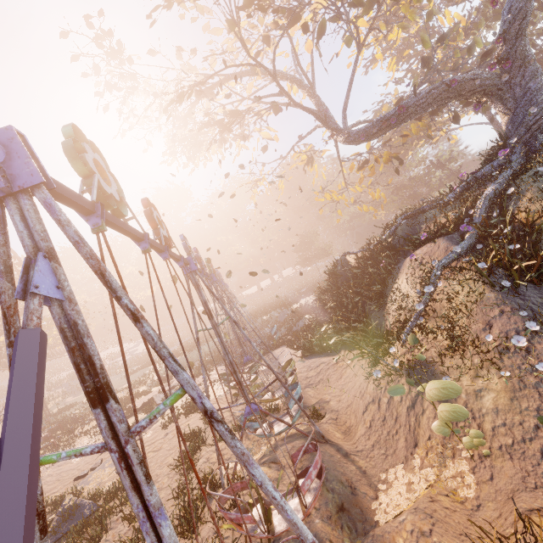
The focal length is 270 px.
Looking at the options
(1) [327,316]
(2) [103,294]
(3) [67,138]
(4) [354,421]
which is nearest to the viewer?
(3) [67,138]

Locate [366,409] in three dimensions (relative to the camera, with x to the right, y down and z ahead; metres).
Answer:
(2.92, 4.26, 8.39)

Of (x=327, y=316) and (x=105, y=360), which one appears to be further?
(x=105, y=360)

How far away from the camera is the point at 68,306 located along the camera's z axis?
1.70 meters

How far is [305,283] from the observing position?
5369cm

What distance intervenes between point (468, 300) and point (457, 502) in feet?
16.3

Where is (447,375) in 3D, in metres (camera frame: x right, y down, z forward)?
(4.51, 2.66, 6.95)

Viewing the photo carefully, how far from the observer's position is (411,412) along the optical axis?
7.11 meters

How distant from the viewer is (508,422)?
5555 millimetres

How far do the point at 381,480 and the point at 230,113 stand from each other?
1858 cm

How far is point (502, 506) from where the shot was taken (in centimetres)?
467

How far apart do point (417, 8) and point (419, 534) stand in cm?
2400

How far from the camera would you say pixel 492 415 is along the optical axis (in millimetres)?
5816

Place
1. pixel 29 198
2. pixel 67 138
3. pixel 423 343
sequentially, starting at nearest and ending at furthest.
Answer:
pixel 29 198 → pixel 67 138 → pixel 423 343

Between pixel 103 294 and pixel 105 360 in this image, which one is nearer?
pixel 105 360

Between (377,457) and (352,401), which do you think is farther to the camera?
(352,401)

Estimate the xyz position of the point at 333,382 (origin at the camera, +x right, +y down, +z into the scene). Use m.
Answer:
(2.70, 4.79, 11.74)

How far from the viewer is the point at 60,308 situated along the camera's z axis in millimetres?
1713

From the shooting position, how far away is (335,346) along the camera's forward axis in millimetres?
13742

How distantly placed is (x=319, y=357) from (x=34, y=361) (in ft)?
45.7

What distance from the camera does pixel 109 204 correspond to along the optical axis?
3.29m

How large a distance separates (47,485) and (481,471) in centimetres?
1794

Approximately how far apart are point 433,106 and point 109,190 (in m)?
16.4
